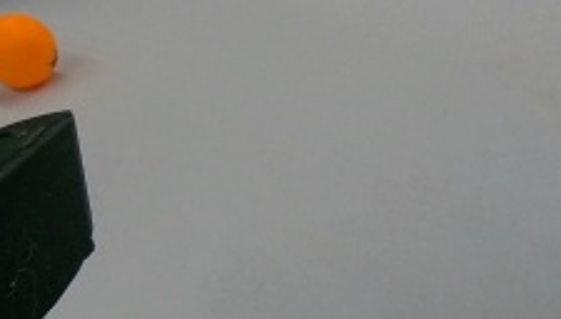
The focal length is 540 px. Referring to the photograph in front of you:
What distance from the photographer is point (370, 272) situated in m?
0.17

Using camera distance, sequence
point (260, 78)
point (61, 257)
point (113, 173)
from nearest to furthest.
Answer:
1. point (61, 257)
2. point (113, 173)
3. point (260, 78)

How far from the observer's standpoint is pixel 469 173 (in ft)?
0.68

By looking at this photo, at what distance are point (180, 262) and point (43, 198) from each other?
11.5 cm

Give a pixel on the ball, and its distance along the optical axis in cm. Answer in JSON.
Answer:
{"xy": [21, 51], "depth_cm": 29.5}

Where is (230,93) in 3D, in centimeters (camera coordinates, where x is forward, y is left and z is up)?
(27.7, 2.5, 3.4)

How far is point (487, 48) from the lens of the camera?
280mm

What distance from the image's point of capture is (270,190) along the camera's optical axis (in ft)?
0.70

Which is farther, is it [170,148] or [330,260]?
[170,148]

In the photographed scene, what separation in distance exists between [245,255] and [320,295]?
31mm

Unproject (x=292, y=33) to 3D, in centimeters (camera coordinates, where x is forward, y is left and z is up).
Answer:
(32.2, -0.8, 7.5)

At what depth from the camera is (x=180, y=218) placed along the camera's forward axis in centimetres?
20.7

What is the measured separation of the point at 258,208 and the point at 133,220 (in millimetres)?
48

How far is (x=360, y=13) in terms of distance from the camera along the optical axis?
33.2 cm

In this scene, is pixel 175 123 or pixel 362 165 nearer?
pixel 362 165

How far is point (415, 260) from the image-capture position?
0.18 m

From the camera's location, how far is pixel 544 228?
17.9 cm

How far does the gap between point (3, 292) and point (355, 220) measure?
13.9 cm
